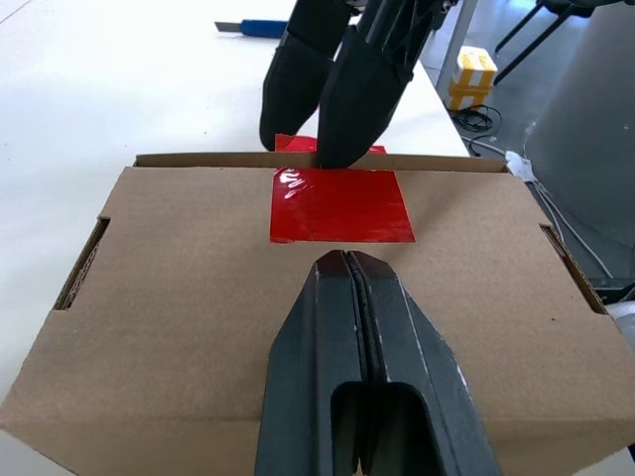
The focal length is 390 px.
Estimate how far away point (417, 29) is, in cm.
12.2
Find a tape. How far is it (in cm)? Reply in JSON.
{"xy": [342, 207], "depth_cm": 12.5}
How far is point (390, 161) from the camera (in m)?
0.141
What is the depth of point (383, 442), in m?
0.063
